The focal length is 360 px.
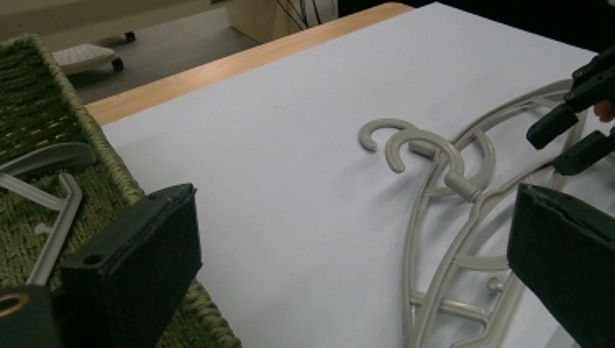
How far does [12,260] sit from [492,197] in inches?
14.99

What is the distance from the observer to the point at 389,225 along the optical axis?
288 millimetres

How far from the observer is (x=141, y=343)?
7.0cm

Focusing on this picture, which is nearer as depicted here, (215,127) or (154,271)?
(154,271)

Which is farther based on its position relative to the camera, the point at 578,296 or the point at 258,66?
the point at 258,66

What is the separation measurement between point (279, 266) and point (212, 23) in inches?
85.00

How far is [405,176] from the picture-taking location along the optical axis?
0.328m

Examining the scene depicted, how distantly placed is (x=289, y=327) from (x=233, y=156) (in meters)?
0.181

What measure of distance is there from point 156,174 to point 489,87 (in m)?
0.400

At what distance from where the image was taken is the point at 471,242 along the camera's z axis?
27.4cm

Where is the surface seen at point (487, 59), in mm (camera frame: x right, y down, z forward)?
(254, -160, 493)

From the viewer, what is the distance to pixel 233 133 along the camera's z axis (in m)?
0.381

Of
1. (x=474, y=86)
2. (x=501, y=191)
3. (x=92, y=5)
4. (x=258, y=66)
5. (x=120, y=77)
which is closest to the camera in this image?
(x=501, y=191)

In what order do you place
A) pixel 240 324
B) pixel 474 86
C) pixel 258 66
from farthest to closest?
pixel 258 66 > pixel 474 86 > pixel 240 324

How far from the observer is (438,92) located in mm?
435

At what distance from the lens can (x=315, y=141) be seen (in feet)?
1.209

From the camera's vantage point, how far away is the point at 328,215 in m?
0.297

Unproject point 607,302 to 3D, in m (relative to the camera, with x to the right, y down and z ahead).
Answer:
(0.055, 0.024, 0.063)

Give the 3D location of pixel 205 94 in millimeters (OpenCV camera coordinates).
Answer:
(-124, -97, 438)

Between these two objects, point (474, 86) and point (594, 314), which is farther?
point (474, 86)

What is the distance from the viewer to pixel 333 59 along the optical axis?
50.1 cm

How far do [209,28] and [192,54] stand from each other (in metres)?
0.329
